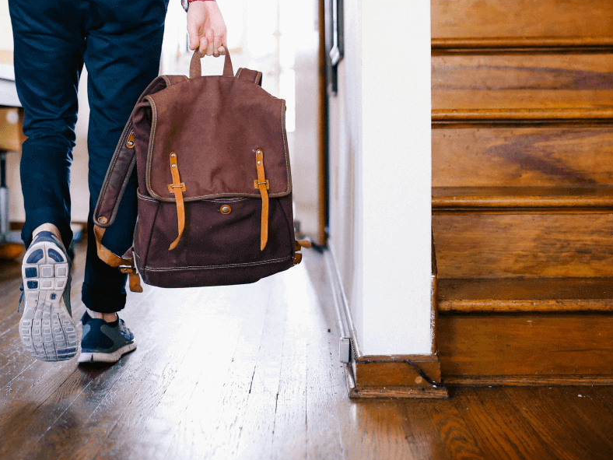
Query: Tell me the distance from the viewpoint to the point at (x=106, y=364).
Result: approx. 1907 mm
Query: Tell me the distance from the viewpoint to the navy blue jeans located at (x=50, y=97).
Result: approx. 1811 mm
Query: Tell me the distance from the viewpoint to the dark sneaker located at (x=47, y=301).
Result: approx. 1662 mm
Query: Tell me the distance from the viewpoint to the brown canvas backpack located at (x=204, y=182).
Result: approx. 1668 mm
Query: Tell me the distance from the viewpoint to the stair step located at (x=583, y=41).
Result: approx. 2191 mm
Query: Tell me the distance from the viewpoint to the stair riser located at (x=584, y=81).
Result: approx. 2255 mm
